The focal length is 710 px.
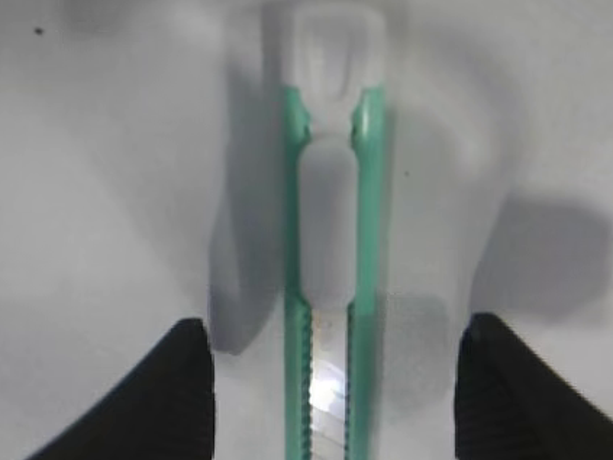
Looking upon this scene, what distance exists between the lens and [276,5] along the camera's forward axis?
4.38 inches

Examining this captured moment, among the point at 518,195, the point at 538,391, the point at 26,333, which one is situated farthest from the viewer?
the point at 26,333

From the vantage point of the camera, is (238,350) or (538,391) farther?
(238,350)

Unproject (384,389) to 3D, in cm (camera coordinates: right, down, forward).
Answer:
(1.4, 2.9, 13.2)

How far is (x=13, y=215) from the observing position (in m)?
0.129

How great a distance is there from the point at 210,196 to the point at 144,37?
29 millimetres

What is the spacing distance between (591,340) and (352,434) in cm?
4.5

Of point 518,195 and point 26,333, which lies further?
point 26,333

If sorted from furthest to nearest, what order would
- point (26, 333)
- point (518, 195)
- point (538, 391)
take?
point (26, 333)
point (518, 195)
point (538, 391)

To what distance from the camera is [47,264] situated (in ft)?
0.432

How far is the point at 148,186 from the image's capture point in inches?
4.89

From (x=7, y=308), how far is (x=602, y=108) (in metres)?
0.110

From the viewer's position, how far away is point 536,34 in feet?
0.353

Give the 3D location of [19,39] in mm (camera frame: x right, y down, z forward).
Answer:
(-47, -31, 118)

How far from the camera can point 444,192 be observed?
11.8cm

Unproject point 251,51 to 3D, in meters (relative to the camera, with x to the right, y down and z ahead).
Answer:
(-0.009, -0.029, 0.114)

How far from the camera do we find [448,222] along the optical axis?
0.119 m

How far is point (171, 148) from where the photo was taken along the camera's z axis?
0.398 ft

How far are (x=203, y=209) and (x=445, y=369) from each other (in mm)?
52

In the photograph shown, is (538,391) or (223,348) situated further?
(223,348)

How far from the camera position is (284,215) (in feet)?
0.400

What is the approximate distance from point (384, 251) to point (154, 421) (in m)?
0.051
